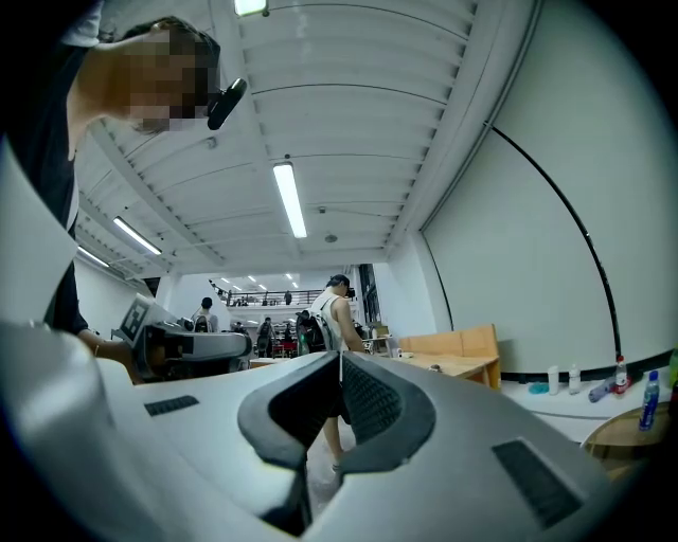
Looking at the spot at x=412, y=294 and the spot at x=440, y=304, the camera sits closer to the spot at x=440, y=304.
Looking at the spot at x=314, y=284 and the spot at x=201, y=245, the camera sits closer to the spot at x=201, y=245.
Looking at the spot at x=196, y=242 and the spot at x=295, y=227, the camera sits closer to the spot at x=295, y=227.
The estimated depth of the spot at x=338, y=188 from the camera is 197 centimetres.
